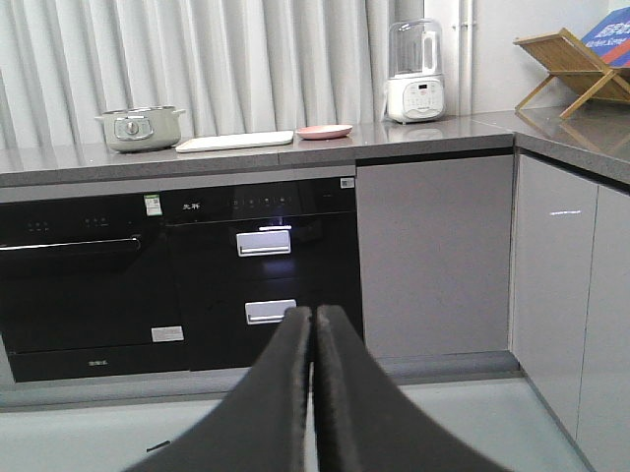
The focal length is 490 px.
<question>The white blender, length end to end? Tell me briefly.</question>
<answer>Roughly 37 cm at its longest.</answer>
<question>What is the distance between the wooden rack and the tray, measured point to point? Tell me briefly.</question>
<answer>That's roughly 117 cm.</answer>
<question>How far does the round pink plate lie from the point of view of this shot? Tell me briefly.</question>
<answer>165 cm from the camera.</answer>
